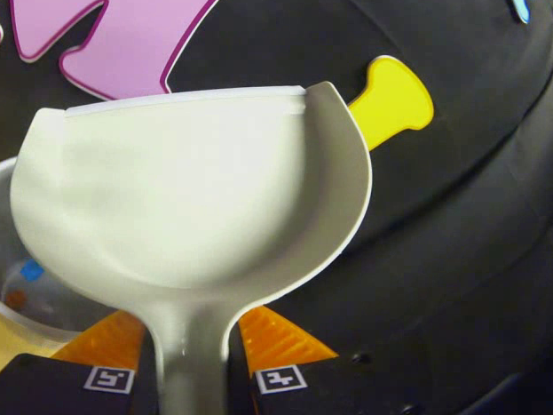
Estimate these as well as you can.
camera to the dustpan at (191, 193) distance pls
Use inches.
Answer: About 6.4in.
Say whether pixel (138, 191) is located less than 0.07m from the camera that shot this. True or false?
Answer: False
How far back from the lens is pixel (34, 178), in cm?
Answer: Pixel (34, 178) sits about 12.4cm away.
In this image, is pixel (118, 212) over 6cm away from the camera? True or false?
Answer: True
